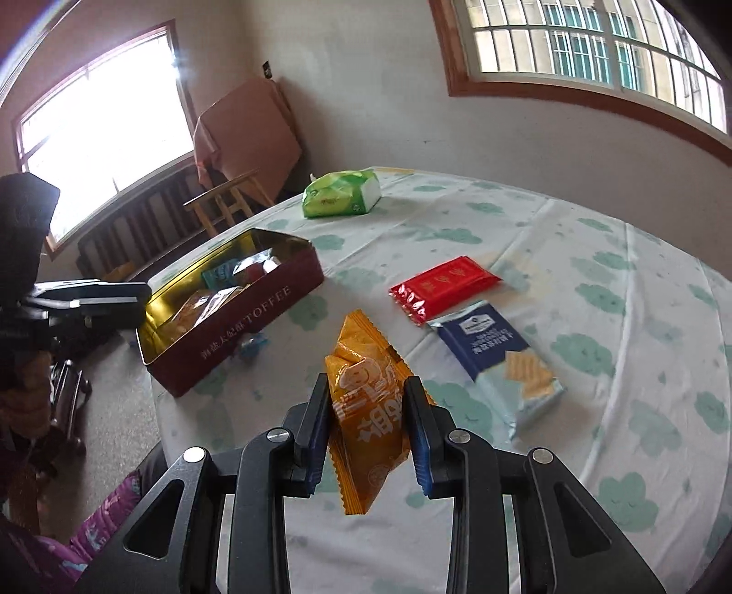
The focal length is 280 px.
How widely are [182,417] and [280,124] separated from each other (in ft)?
7.947

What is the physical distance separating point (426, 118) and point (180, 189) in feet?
7.619

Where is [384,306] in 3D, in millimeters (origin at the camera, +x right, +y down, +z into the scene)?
(18, -3, 287)

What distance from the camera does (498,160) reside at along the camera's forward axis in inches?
40.65

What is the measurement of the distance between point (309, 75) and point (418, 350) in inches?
87.67

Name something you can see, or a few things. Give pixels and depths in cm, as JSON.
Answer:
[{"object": "orange snack packet", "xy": [366, 402], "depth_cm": 9.4}]

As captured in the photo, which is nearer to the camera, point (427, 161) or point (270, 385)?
point (270, 385)

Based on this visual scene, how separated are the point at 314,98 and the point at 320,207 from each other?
1.827 metres

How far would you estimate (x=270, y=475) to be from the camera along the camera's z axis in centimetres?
6.1

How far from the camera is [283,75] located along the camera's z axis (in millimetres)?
1686

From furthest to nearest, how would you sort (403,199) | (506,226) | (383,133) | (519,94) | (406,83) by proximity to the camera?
(383,133)
(406,83)
(519,94)
(403,199)
(506,226)

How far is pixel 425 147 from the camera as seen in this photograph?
50.88 inches

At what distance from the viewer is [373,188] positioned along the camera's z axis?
0.506 metres

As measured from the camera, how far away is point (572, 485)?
0.161 ft

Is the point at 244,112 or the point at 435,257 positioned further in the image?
the point at 244,112

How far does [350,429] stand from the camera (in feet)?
0.300

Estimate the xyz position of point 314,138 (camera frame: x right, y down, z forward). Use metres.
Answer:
(-0.417, -1.369, 1.925)

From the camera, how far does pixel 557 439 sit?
147mm
